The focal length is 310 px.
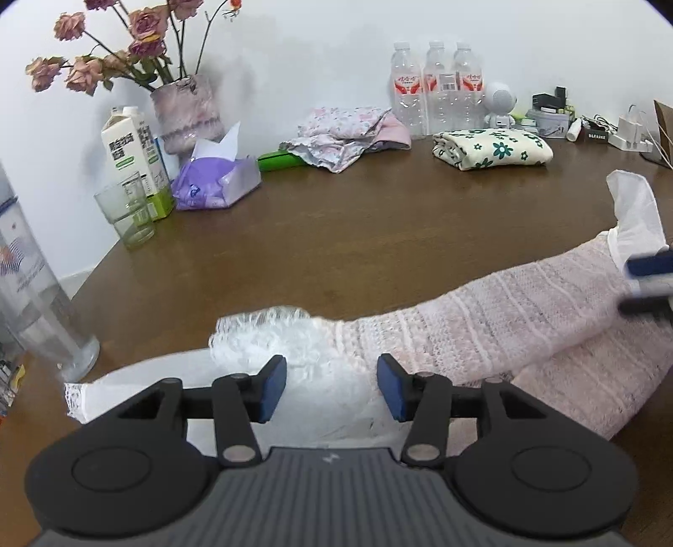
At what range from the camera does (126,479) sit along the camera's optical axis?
0.042 meters

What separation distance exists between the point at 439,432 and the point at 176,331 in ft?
0.797

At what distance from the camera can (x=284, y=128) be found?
0.634 metres

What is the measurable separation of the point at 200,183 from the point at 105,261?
0.670ft

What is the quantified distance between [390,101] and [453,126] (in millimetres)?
156

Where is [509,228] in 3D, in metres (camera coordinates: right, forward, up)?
(0.182, 0.292, 0.062)

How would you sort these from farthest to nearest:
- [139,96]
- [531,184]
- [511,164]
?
[139,96]
[511,164]
[531,184]

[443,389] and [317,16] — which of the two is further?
[317,16]

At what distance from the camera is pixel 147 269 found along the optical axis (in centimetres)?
35.3

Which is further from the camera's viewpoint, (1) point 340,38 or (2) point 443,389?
(1) point 340,38

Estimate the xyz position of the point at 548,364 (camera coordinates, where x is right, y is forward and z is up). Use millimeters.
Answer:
(123, 149, -44)

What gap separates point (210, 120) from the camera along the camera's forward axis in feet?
1.720

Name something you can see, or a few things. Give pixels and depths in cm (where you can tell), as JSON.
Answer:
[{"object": "milk carton", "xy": [131, 160], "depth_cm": 42.2}, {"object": "flower vase", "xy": [185, 114], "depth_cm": 48.2}, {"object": "tall clear container", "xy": [34, 303]}, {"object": "long pink knitted garment", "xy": [505, 320]}, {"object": "glass", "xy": [126, 215]}, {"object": "brown table", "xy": [337, 236], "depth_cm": 32.8}]

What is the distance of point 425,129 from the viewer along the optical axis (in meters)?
0.635

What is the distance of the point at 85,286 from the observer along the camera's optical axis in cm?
36.1

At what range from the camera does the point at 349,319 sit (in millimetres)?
228

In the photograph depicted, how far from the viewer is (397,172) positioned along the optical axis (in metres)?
0.458

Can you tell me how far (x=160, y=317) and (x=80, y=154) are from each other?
689 millimetres
